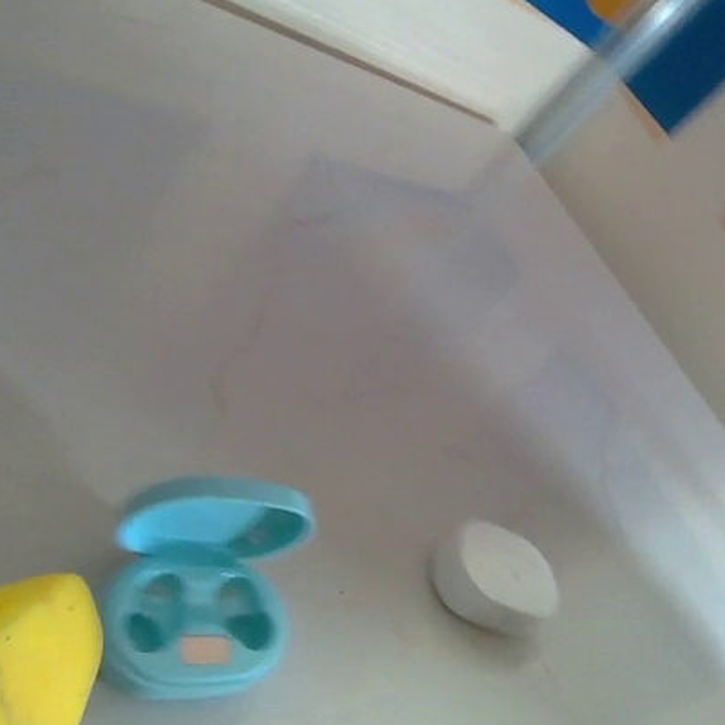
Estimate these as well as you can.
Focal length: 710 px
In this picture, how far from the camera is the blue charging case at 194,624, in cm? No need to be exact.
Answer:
About 21 cm.
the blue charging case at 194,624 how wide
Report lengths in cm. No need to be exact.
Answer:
Approximately 5 cm.
